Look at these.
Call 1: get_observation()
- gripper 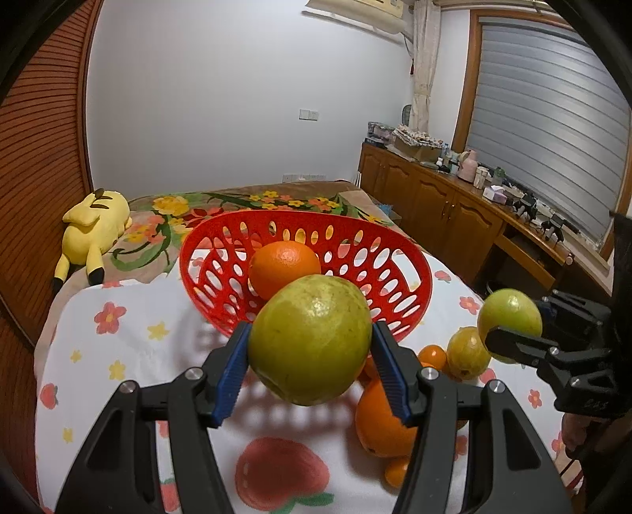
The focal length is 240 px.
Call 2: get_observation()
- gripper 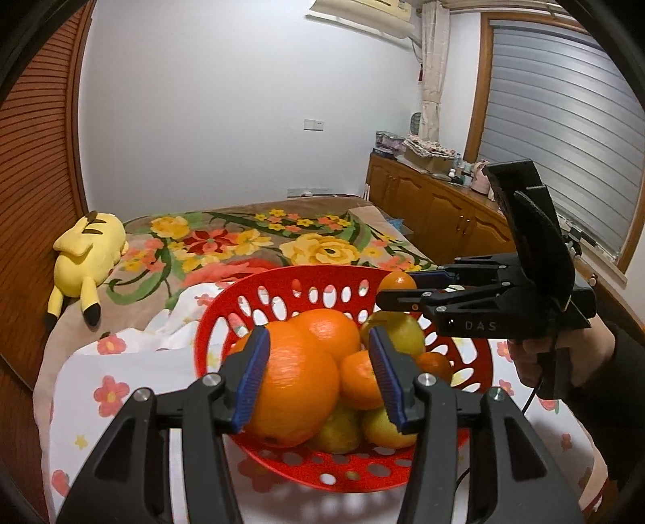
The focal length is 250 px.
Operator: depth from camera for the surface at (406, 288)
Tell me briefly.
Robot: Around 20.8 cm.
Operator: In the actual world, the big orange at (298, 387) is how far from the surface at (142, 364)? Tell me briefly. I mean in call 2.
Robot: That's roughly 22.6 cm.
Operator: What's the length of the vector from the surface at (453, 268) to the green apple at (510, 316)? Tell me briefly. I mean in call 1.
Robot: About 153.5 cm, straight-line.
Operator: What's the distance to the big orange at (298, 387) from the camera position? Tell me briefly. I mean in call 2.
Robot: It's roughly 12.1 cm from the lens.
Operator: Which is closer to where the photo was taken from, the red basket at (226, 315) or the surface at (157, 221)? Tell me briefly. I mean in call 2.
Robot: The red basket at (226, 315) is in front.
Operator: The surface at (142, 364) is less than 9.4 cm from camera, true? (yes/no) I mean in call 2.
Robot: no
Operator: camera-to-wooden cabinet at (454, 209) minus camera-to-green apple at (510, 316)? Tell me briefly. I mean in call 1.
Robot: 122.4 cm more distance.
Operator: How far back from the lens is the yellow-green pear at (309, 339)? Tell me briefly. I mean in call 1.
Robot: Its depth is about 8.8 cm.
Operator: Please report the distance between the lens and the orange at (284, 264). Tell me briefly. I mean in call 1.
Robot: 25.7 cm, roughly.
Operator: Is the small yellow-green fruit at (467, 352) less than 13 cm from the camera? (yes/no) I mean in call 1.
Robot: no
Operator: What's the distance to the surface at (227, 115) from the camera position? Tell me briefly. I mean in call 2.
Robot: It's about 148.7 cm away.
